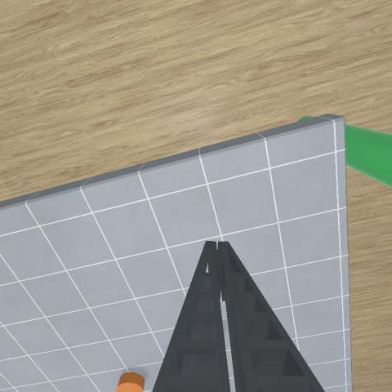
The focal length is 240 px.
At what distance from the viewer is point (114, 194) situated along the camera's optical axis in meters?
0.20

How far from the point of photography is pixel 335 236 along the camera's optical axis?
0.21 metres

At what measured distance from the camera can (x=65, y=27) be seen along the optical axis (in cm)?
71.9

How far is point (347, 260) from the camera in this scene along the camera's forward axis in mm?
224

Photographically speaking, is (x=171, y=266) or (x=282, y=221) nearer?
(x=282, y=221)

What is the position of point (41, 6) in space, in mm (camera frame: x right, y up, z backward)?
(-444, 545, -701)

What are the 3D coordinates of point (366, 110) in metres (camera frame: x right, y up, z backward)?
(0.571, 0.285, -0.800)

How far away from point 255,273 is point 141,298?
0.12 m

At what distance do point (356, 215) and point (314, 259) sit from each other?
902 mm

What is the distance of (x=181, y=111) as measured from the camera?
0.81 meters

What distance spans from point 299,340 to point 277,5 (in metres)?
0.83

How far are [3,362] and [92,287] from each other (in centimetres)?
17.1

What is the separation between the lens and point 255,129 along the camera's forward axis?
2.720ft

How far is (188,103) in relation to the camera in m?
0.80

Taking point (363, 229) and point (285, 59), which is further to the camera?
point (363, 229)

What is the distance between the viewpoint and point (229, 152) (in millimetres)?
185

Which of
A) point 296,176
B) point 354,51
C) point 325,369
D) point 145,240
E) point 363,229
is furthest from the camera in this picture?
point 363,229
